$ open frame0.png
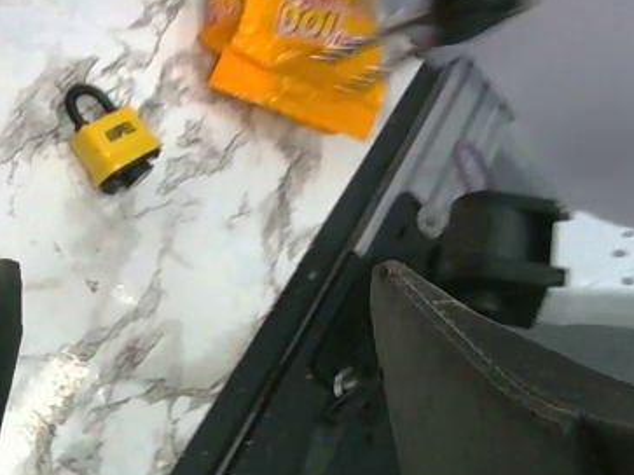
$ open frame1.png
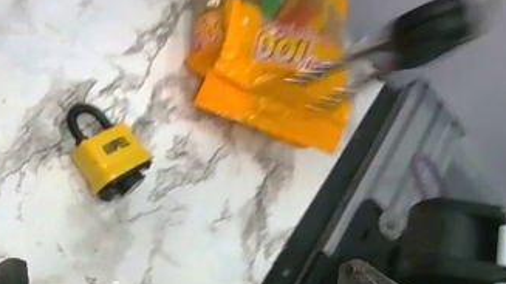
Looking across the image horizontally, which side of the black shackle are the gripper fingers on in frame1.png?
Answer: Right.
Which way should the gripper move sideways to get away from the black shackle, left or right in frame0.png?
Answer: Right.
